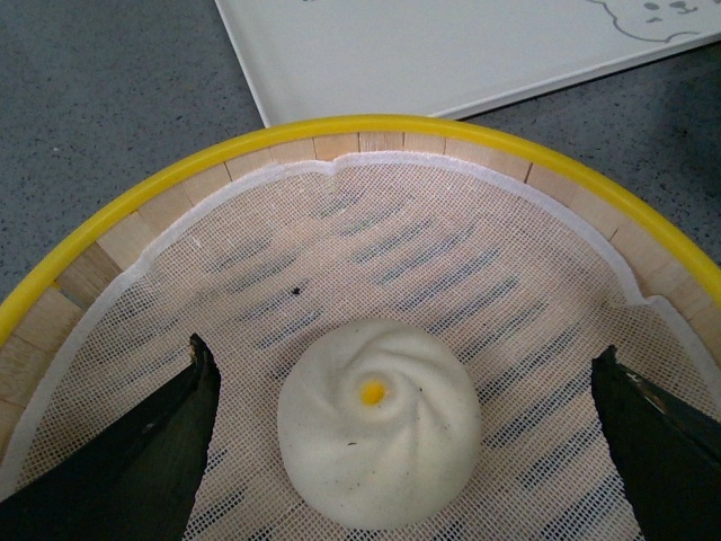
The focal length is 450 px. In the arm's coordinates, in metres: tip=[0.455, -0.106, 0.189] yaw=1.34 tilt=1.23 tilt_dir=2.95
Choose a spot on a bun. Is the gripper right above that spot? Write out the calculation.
Bun: pixel (379, 438)
Going straight down, the gripper lands at: (401, 395)
Gap right in the image: about -0.006 m
Gap up in the image: about -0.010 m
Image right, in the arm's axes = (cos(yaw), sin(yaw)) = (cos(1.34), sin(1.34)) = (0.229, 0.973)
Image up, in the arm's axes = (-sin(yaw), cos(yaw)) = (-0.973, 0.229)
Move = gap right * image right + gap up * image up = -0.006 * (0.229, 0.973) + (-0.010) * (-0.973, 0.229) = (0.008, -0.008) m
Goal = tip + move = (0.455, -0.106) + (0.008, -0.008) = (0.463, -0.114) m
Length of the move = sqrt(0.008^2 + (-0.008)^2) = 0.011 m
Lined up (within 0.02 m)? 0.011 < 0.02, so yes
